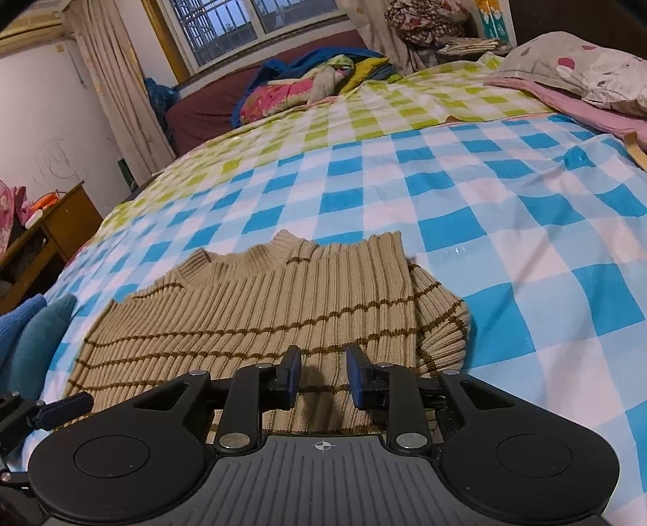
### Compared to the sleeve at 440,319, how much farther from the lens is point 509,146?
190 mm

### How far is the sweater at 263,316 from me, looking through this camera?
231 mm

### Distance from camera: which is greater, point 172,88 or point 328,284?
point 172,88

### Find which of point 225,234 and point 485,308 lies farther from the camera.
point 225,234

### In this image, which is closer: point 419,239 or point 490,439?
point 490,439

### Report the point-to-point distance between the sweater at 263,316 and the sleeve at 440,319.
131 mm

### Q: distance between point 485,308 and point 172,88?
2641 mm

